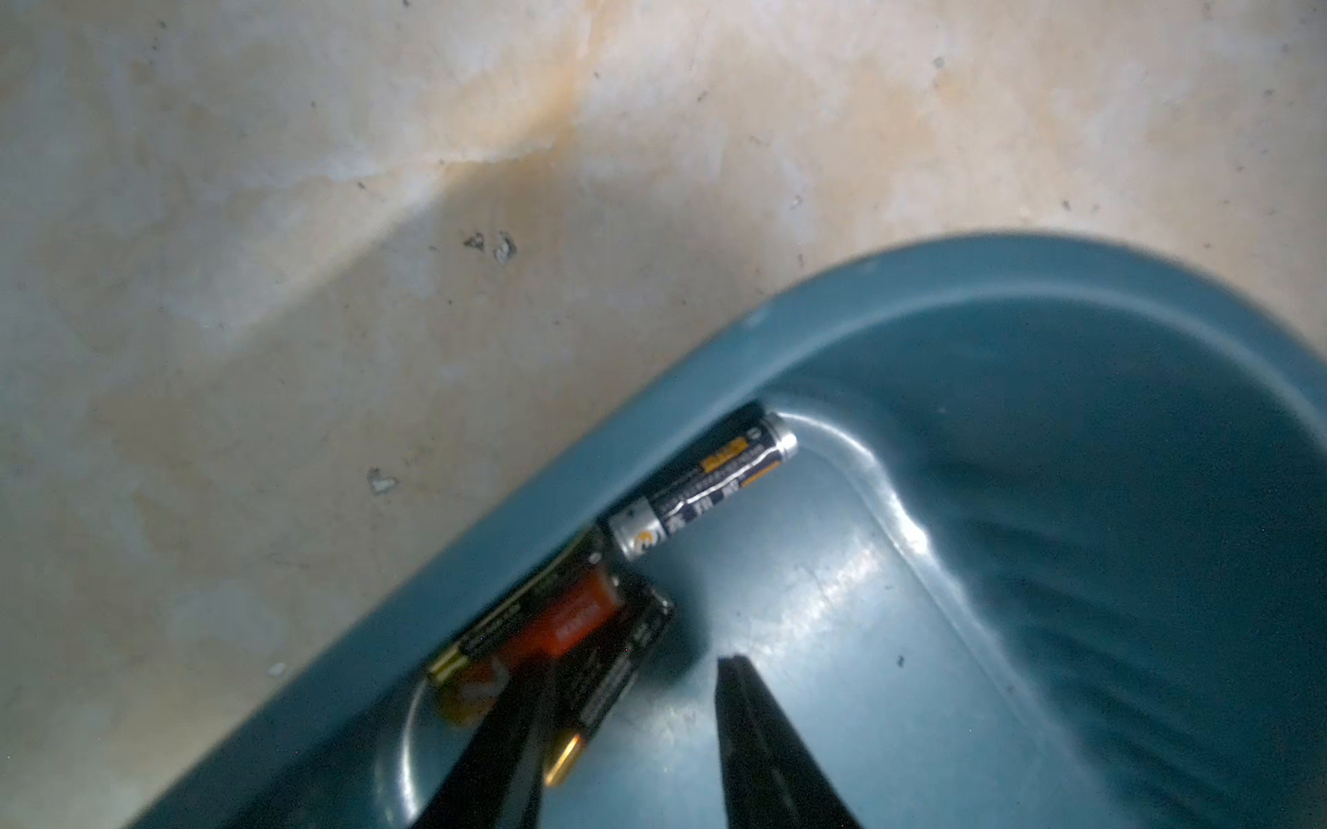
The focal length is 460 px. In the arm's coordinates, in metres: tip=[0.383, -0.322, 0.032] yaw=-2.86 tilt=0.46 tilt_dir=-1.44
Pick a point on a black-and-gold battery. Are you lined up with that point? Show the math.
Black-and-gold battery: pixel (616, 675)
Where the gripper would land: (646, 661)
Offset right in the image ~ -0.006 m
Offset up in the image ~ -0.001 m
Image right, in the arm's axes = (cos(yaw), sin(yaw)) = (cos(-2.86), sin(-2.86)) = (-0.961, -0.278)
Image up, in the arm's axes = (-sin(yaw), cos(yaw)) = (0.278, -0.961)
Move = offset right * image right + offset up * image up = -0.006 * (-0.961, -0.278) + (-0.001) * (0.278, -0.961) = (0.005, 0.003) m
Goal = tip + move = (0.383, -0.322) + (0.005, 0.003) = (0.388, -0.319) m
Length of the move = sqrt(0.005**2 + 0.003**2) = 0.006 m
Lined up (within 0.02 m)? 0.006 < 0.02, so yes
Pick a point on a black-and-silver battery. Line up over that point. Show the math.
Black-and-silver battery: pixel (699, 488)
Where the gripper would land: (646, 661)
Offset right in the image ~ 0.012 m
Offset up in the image ~ 0.036 m
Image right, in the arm's axes = (cos(yaw), sin(yaw)) = (cos(-2.86), sin(-2.86)) = (-0.961, -0.278)
Image up, in the arm's axes = (-sin(yaw), cos(yaw)) = (0.278, -0.961)
Move = offset right * image right + offset up * image up = 0.012 * (-0.961, -0.278) + 0.036 * (0.278, -0.961) = (-0.002, -0.038) m
Goal = tip + move = (0.383, -0.322) + (-0.002, -0.038) = (0.381, -0.360) m
Length of the move = sqrt((-0.002)**2 + (-0.038)**2) = 0.038 m
Lined up to begin with (within 0.02 m)? 0.038 >= 0.02, so no
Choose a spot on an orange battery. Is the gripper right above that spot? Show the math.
Orange battery: pixel (573, 622)
Where the gripper would land: (646, 661)
Offset right in the image ~ -0.015 m
Offset up in the image ~ 0.010 m
Image right, in the arm's axes = (cos(yaw), sin(yaw)) = (cos(-2.86), sin(-2.86)) = (-0.961, -0.278)
Image up, in the arm's axes = (-sin(yaw), cos(yaw)) = (0.278, -0.961)
Move = offset right * image right + offset up * image up = -0.015 * (-0.961, -0.278) + 0.010 * (0.278, -0.961) = (0.017, -0.005) m
Goal = tip + move = (0.383, -0.322) + (0.017, -0.005) = (0.400, -0.327) m
Length of the move = sqrt(0.017**2 + (-0.005)**2) = 0.018 m
Lined up (within 0.02 m)? 0.018 < 0.02, so yes
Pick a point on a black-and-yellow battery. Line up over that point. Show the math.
Black-and-yellow battery: pixel (496, 632)
Where the gripper would land: (646, 661)
Offset right in the image ~ -0.031 m
Offset up in the image ~ 0.008 m
Image right, in the arm's axes = (cos(yaw), sin(yaw)) = (cos(-2.86), sin(-2.86)) = (-0.961, -0.278)
Image up, in the arm's axes = (-sin(yaw), cos(yaw)) = (0.278, -0.961)
Move = offset right * image right + offset up * image up = -0.031 * (-0.961, -0.278) + 0.008 * (0.278, -0.961) = (0.032, 0.001) m
Goal = tip + move = (0.383, -0.322) + (0.032, 0.001) = (0.415, -0.321) m
Length of the move = sqrt(0.032**2 + 0.001**2) = 0.032 m
Lined up to begin with (within 0.02 m)? 0.032 >= 0.02, so no
